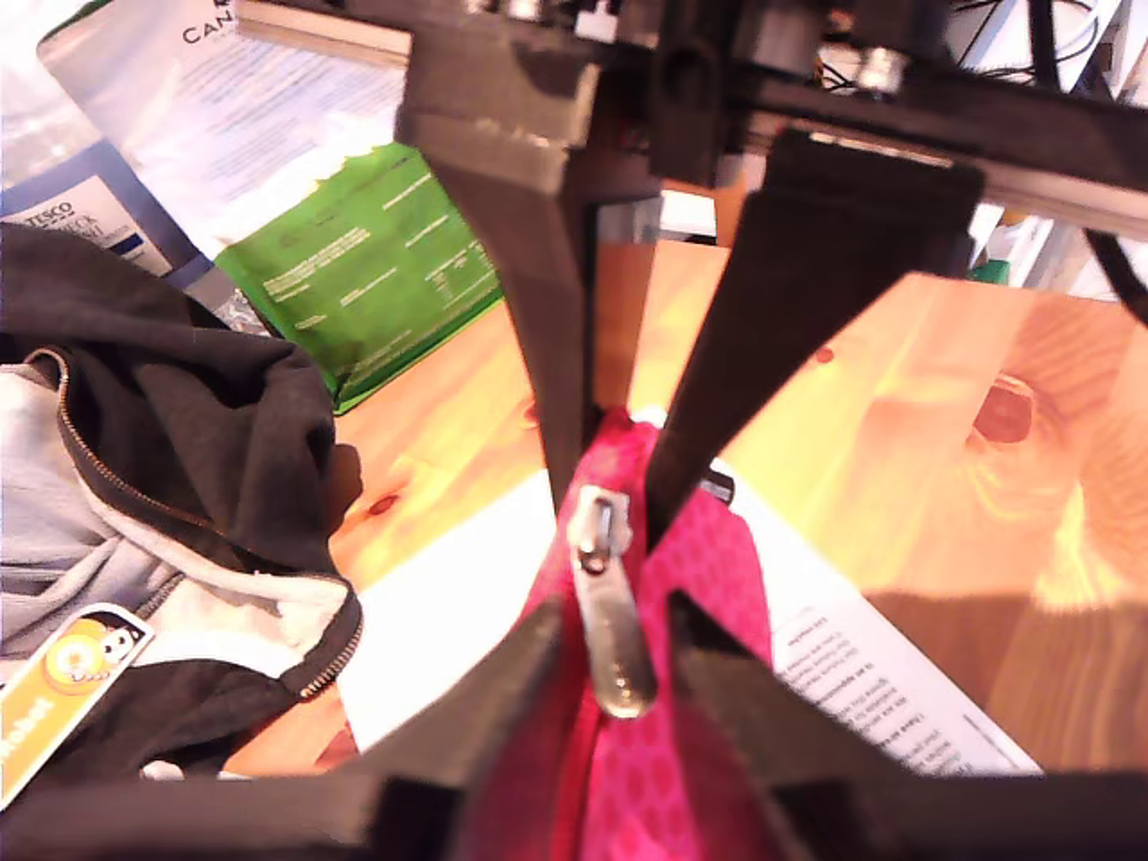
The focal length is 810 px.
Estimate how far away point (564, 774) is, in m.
0.121
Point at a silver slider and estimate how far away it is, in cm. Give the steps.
Location: (600, 533)
Opposite edges: (593, 487), (628, 717)
Size in the image = √((628 − 593)² + (717 − 487)²) = 233 px
True size ≈ 3.6 cm
Depth = focal length × true size / size in the image = 810 × 3.6 / 233 = 12.5 cm
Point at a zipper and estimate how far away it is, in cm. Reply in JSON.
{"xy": [101, 467], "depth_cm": 39.7}
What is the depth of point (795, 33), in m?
0.105
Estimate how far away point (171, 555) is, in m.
0.421
